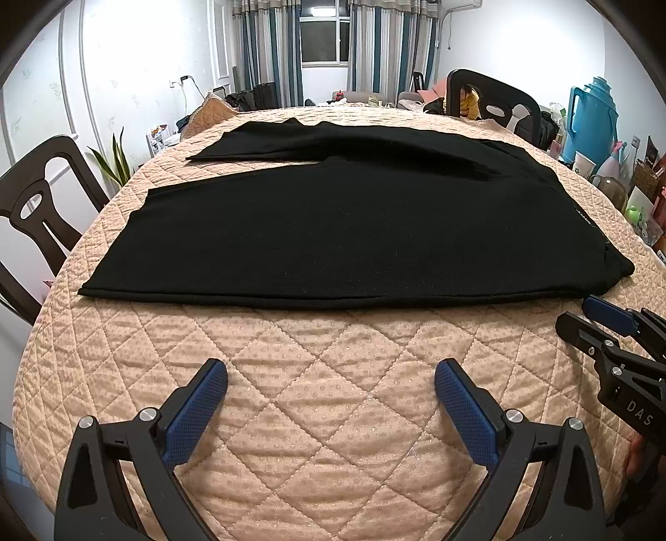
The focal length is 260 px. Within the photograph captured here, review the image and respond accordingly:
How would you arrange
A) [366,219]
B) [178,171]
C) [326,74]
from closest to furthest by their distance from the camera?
1. [366,219]
2. [178,171]
3. [326,74]

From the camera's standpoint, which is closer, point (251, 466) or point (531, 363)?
point (251, 466)

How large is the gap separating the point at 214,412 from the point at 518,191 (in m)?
0.301

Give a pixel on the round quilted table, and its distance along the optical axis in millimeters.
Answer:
(333, 395), 93 millimeters

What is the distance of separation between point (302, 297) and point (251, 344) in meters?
0.032

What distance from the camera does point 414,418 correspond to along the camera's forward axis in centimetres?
8.6

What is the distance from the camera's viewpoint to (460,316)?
115 millimetres

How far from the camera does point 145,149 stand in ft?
4.467

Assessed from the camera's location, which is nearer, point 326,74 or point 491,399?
point 491,399

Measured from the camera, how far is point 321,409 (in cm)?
9.0

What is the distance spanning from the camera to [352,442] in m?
0.081

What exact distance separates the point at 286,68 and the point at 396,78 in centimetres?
170.8

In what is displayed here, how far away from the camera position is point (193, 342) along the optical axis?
0.351 ft

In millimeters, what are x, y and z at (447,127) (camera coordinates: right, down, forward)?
(268, -356, 447)

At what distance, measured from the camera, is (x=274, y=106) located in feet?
10.128

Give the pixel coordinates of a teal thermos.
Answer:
[593,121]

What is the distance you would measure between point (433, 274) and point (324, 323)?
0.205ft

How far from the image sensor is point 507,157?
0.262 m

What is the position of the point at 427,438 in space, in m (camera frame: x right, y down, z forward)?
(0.038, 0.059, 0.080)
